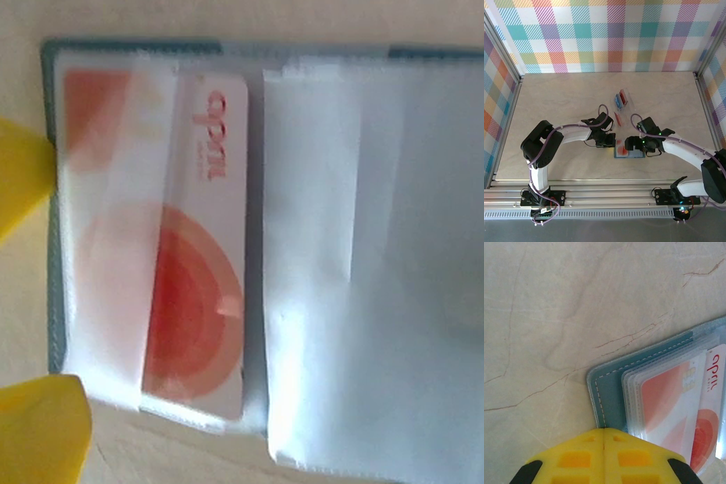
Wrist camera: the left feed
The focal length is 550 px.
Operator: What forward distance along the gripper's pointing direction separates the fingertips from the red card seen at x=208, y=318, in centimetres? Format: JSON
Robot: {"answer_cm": 4}
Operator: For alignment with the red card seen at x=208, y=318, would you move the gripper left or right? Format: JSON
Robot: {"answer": "left"}
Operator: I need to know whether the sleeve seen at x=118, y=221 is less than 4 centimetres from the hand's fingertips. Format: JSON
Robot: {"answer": false}
